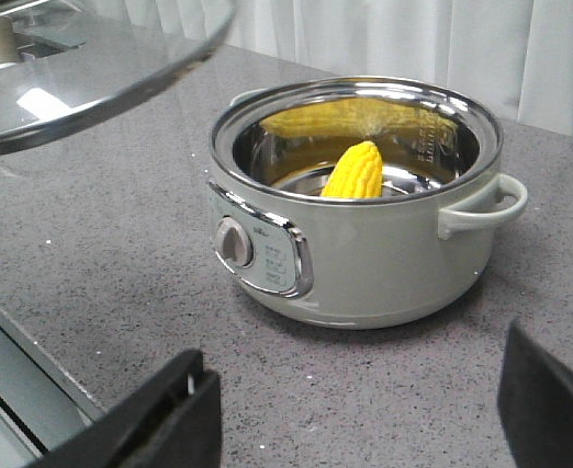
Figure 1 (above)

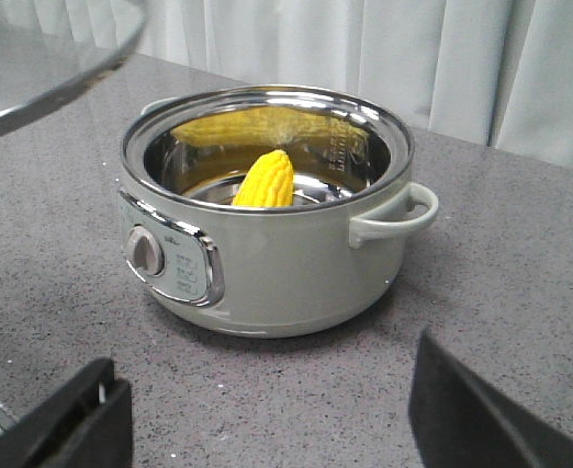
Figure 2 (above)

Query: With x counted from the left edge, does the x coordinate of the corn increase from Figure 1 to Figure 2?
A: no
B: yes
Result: A
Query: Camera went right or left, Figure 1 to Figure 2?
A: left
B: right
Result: B
